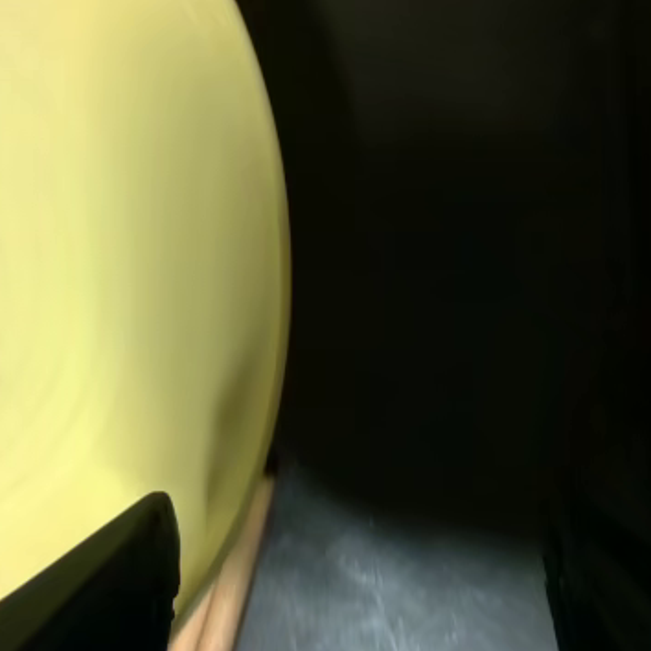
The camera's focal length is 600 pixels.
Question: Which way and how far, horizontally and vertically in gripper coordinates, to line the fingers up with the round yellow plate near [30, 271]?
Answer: Left: 6.1 centimetres, up: 3.3 centimetres.

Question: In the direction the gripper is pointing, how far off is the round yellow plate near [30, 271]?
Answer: ~3.5 centimetres.

